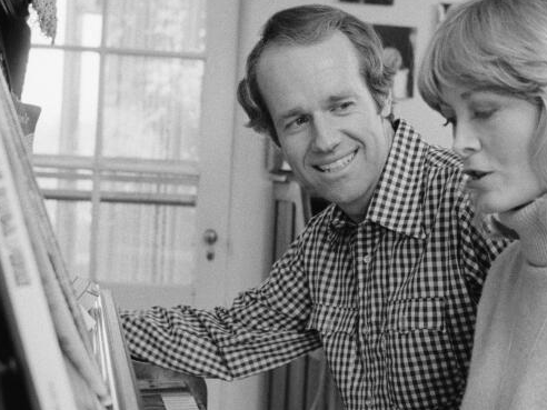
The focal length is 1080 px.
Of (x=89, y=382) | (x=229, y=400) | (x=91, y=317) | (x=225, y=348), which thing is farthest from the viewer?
(x=229, y=400)

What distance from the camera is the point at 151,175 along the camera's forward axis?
4592mm

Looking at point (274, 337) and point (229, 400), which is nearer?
point (274, 337)

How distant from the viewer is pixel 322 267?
1928mm

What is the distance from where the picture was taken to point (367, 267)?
1.81 metres

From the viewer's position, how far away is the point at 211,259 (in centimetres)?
461

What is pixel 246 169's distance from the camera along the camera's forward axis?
459 centimetres

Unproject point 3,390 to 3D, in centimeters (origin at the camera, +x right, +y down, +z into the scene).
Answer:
(-22, 15, 89)

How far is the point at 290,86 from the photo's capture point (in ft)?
5.96

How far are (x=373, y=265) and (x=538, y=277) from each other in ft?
1.48

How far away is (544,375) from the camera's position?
1302 mm

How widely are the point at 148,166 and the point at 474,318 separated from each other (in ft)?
9.87

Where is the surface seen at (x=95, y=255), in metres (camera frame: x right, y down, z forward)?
(-0.75, 0.21, 4.58)

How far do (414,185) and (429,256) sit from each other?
135 millimetres

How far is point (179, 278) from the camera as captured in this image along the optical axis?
462 cm

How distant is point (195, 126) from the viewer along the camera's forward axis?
462 centimetres

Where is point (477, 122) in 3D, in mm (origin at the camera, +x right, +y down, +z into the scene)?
(262, -106, 1377)

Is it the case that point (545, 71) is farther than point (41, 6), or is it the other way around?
point (41, 6)

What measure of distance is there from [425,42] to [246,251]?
118 centimetres

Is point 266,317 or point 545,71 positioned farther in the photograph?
point 266,317

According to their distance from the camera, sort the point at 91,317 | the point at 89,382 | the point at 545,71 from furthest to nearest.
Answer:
the point at 91,317
the point at 545,71
the point at 89,382

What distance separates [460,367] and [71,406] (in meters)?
1.03

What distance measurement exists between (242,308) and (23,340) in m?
1.25
